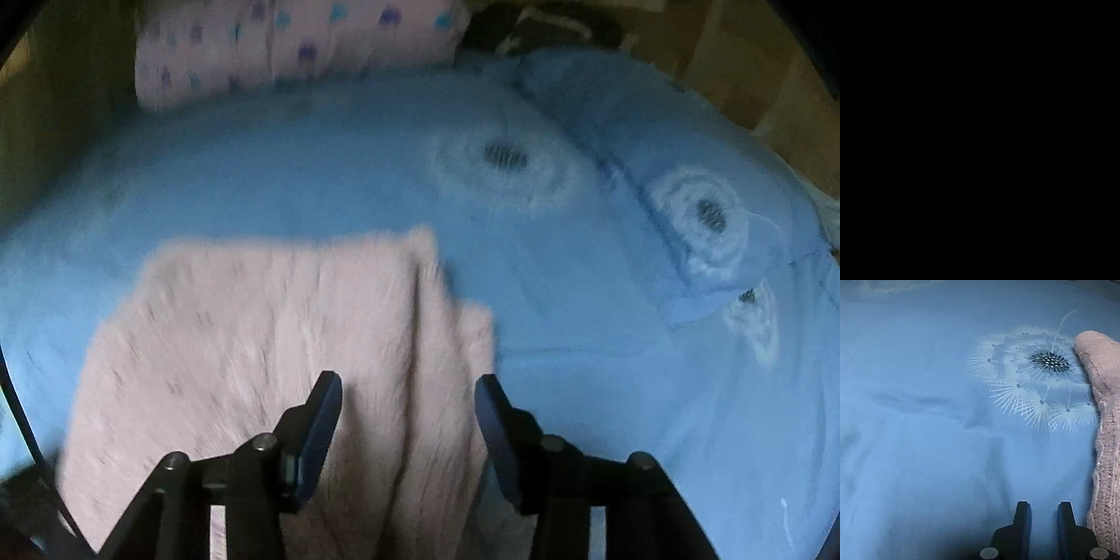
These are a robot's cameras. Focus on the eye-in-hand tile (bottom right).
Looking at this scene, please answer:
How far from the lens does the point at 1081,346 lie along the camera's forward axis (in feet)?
0.64

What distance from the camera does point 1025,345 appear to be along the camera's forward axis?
20.4 centimetres

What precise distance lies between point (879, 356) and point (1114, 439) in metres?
0.18

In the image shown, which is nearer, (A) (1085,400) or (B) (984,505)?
(B) (984,505)

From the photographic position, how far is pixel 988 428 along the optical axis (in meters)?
0.14

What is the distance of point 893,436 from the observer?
12.5cm

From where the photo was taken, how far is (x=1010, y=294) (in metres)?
0.29

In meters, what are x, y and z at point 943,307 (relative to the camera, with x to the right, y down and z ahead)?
(-0.048, -0.126, 0.239)

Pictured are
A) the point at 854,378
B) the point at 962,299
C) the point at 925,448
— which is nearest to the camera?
the point at 925,448

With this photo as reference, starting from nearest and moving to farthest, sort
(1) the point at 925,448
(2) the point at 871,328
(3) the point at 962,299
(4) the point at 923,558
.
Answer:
(4) the point at 923,558 → (1) the point at 925,448 → (2) the point at 871,328 → (3) the point at 962,299

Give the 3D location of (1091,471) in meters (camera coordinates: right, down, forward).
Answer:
(0.068, 0.032, 0.129)

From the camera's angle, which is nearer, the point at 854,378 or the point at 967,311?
the point at 854,378

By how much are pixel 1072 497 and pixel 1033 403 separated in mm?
70

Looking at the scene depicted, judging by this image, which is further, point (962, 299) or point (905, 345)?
point (962, 299)

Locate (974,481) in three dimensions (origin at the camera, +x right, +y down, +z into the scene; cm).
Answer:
(-0.4, 3.1, 11.5)

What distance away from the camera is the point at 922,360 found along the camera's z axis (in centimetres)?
17.2

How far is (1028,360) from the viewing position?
18.8 centimetres

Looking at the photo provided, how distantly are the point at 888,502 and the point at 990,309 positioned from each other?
0.733ft

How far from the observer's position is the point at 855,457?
4.46 inches

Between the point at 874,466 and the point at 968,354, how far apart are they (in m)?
0.11

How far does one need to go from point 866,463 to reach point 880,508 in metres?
0.03

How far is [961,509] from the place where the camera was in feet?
0.34
